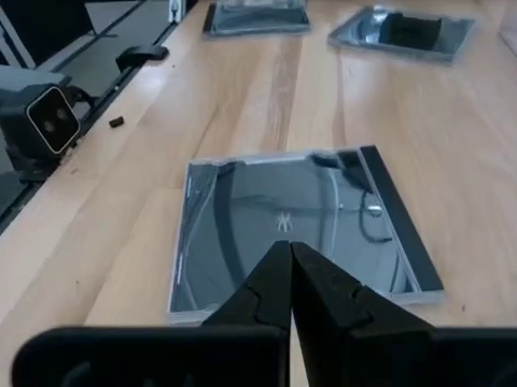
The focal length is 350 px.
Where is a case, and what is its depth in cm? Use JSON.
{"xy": [315, 198], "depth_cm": 23.5}
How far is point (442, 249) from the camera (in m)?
0.198
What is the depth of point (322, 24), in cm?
46.5
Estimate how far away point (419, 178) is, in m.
0.242
